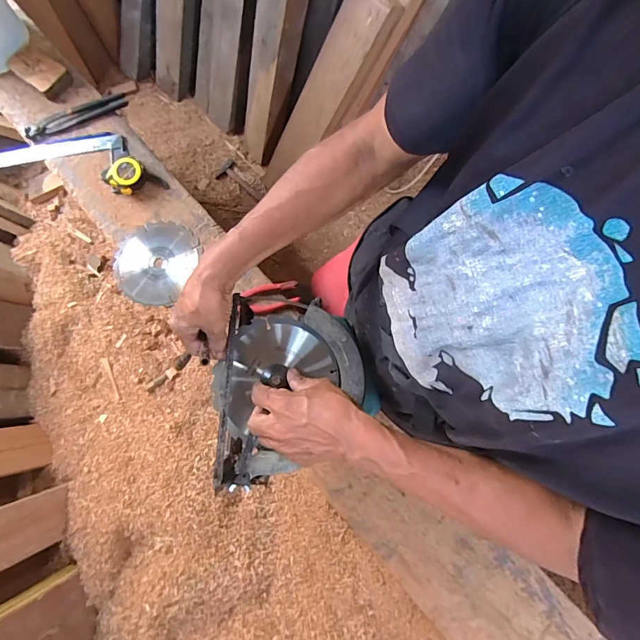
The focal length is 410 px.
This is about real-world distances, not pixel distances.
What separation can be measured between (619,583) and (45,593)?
0.891 m

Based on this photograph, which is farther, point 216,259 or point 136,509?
point 136,509

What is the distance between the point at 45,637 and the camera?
2.379ft

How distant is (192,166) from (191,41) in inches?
16.02

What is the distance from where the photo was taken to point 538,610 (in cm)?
66.3

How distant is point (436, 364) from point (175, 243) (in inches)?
22.15

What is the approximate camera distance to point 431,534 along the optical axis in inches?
27.11

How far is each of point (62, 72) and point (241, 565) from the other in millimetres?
1029

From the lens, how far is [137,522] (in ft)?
2.625

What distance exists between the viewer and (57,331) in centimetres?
98.4

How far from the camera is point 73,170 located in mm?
768

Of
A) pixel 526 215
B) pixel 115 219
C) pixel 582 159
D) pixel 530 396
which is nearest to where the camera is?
pixel 582 159

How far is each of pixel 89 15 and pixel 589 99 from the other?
1.541 m

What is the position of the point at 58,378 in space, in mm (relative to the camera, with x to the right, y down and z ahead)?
(-644, 142, 974)

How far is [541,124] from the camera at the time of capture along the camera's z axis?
0.724 feet

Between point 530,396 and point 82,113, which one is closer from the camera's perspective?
point 530,396

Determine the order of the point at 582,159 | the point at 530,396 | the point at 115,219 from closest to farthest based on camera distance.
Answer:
the point at 582,159 < the point at 530,396 < the point at 115,219

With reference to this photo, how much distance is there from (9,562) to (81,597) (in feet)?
0.513

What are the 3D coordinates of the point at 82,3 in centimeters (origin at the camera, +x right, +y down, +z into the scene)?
(-72.0, -96.0, 113.0)

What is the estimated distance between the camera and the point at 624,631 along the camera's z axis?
0.996 feet

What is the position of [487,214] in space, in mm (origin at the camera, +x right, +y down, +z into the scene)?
(105, -67, 263)

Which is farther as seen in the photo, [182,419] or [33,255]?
[33,255]

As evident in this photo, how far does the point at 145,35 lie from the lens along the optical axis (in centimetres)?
129.1
